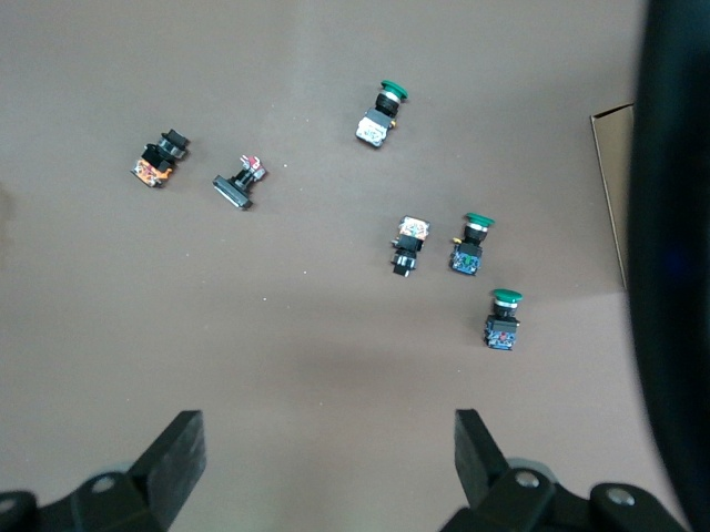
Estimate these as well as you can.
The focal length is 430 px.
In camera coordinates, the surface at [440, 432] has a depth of sixty-two centimetres.
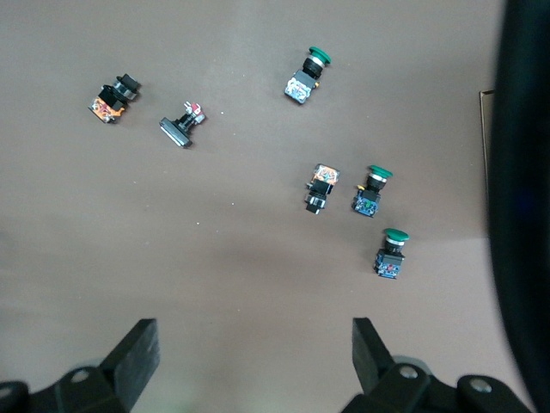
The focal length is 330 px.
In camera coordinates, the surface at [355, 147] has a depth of fifty-four centimetres.
